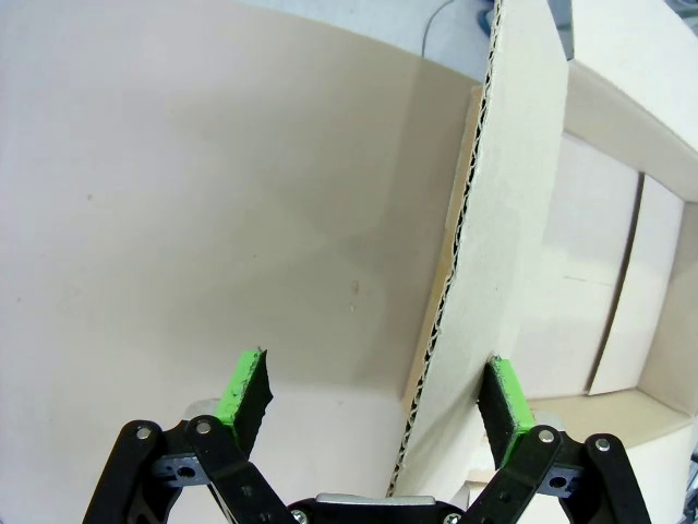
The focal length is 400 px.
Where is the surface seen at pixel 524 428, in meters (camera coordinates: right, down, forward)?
(0.050, 0.046, 0.100)

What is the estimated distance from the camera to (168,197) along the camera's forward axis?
23.3 centimetres

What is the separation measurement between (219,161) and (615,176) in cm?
35.4

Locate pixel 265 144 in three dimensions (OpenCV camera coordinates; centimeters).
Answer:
(-5.4, -7.9, 24.2)

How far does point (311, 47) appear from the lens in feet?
0.77

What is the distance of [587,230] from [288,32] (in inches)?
11.91

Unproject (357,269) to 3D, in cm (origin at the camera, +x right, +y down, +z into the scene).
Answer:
(0.5, 0.1, 27.6)

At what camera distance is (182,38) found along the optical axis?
0.21 metres

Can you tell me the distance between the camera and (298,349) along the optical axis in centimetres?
27.7

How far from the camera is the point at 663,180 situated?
31.9 centimetres

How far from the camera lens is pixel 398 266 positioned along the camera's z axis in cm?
28.4

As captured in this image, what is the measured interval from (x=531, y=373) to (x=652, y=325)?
0.21 metres

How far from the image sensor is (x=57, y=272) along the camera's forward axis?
22.0 centimetres

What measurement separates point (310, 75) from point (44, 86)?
0.616ft

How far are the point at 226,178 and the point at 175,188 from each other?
3.4 cm

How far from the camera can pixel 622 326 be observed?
0.36 meters

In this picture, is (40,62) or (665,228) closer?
(40,62)

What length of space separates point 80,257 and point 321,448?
0.766ft

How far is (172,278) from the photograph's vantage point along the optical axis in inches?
9.60

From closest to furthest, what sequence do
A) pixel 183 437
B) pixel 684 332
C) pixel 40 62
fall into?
1. pixel 183 437
2. pixel 40 62
3. pixel 684 332

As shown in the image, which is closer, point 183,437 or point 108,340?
point 183,437

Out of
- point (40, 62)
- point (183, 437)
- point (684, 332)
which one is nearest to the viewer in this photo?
point (183, 437)
